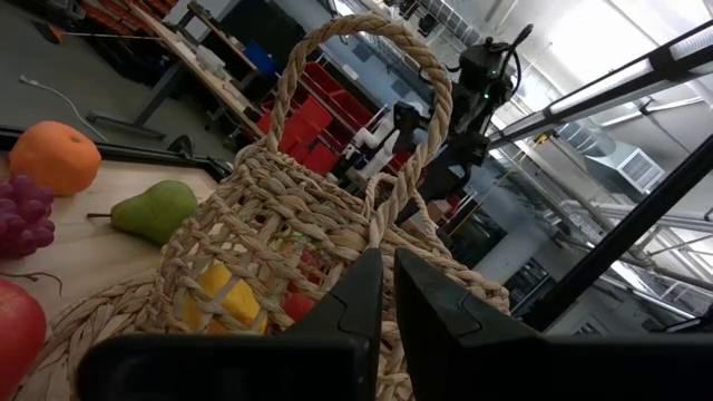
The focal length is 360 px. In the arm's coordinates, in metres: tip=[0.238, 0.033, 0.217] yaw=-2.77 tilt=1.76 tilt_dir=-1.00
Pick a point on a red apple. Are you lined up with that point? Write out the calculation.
Red apple: at (23, 323)
Where the gripper would land if lowered straight down: below the picture
Offset right in the picture: about -0.102 m
Offset up in the picture: about 0.088 m
Picture right, in the arm's axes = (cos(yaw), sin(yaw)) = (cos(-2.77), sin(-2.77)) = (-0.932, -0.363)
Picture up, in the arm's axes = (-sin(yaw), cos(yaw)) = (0.363, -0.932)
Move = offset right * picture right + offset up * picture up = -0.102 * (-0.932, -0.363) + 0.088 * (0.363, -0.932) = (0.127, -0.045) m
Goal = tip + move = (0.238, 0.033) + (0.127, -0.045) = (0.365, -0.012) m
Length of the move = sqrt(0.127^2 + (-0.045)^2) = 0.135 m
Lined up (within 0.02 m)? 0.135 >= 0.02, so no
